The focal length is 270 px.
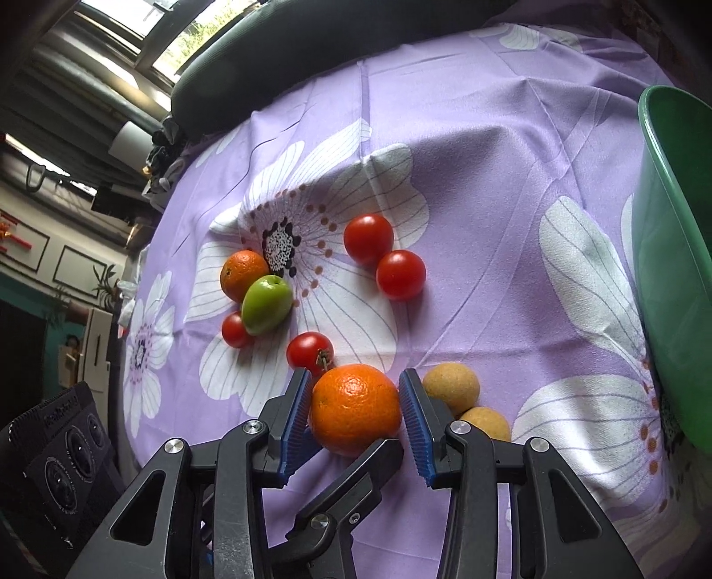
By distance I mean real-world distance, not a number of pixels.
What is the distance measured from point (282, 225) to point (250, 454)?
0.574ft

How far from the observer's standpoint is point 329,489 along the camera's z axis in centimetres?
8.4

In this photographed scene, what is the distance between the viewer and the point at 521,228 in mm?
112

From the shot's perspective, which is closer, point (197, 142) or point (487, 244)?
point (487, 244)

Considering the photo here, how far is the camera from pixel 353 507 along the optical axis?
7.9cm

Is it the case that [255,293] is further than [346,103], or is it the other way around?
[346,103]

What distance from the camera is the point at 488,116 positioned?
16.1 centimetres

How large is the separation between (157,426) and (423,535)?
31.4cm

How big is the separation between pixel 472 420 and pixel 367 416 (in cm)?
4.5

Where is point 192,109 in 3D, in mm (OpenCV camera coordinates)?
(-380, -456, 433)

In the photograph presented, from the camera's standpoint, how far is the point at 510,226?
117mm

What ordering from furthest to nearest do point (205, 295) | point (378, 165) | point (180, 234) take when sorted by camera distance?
point (180, 234), point (205, 295), point (378, 165)

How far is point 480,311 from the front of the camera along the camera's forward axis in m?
0.128

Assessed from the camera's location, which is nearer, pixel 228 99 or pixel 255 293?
pixel 255 293

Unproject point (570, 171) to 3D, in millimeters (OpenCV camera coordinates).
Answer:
(138, -86, 120)

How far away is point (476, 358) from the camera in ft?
0.405

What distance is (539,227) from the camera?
0.103 metres

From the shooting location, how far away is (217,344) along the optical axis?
0.211 meters

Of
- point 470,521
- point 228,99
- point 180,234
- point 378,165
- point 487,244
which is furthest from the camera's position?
point 228,99

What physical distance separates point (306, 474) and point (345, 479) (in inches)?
2.79

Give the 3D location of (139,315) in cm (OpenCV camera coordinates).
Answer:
(-36.4, 1.6, 36.0)

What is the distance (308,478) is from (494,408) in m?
0.112

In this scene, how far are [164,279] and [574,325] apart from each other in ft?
1.490
